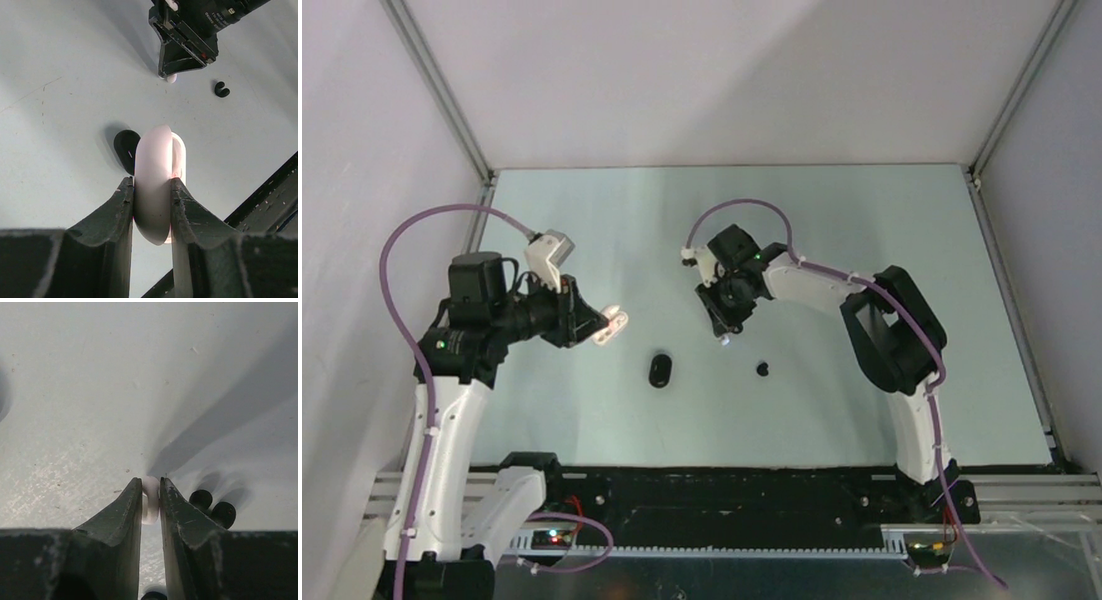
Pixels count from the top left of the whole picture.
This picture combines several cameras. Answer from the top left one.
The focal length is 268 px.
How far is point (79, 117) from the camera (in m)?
0.366
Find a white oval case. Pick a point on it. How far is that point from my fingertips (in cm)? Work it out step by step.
Where the fingertips would meet: pixel (154, 183), depth ≈ 14.9 cm
White oval case: pixel (157, 180), depth ≈ 13.4 cm
Ahead = object depth - fingertip depth = 13.4 - 14.9 = -1.5 cm
Right of the fingertips ≈ 0.2 cm
Down from the fingertips ≈ -0.4 cm
Total distance = sqrt(ahead^2 + right^2 + down^2) = sqrt((-1.5)^2 + 0.2^2 + (-0.4)^2) = 1.6 cm
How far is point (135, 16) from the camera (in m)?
0.419
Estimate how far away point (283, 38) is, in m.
0.527
